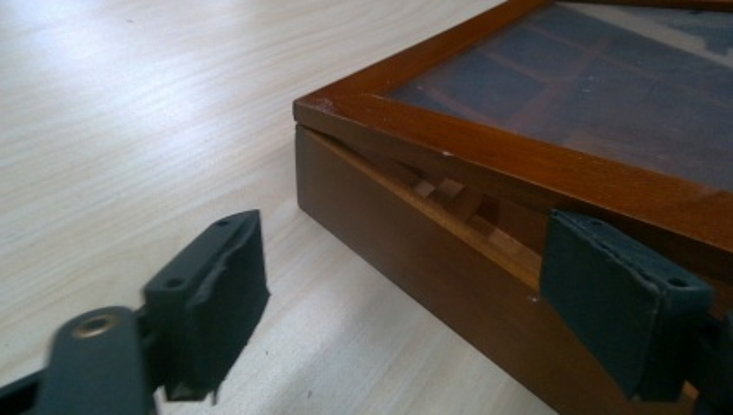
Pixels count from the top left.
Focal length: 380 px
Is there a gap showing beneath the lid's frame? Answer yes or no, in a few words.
Yes, it's slightly open
delta depth point 457,225 vs the lid at pixel 483,147? (in inches) A rough figure will do. Write numbers in words.
one inch
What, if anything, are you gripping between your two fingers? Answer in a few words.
Nothing is gripped
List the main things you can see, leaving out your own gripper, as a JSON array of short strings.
["brown wooden box", "lid with a clear panel", "light wood-grain surface"]
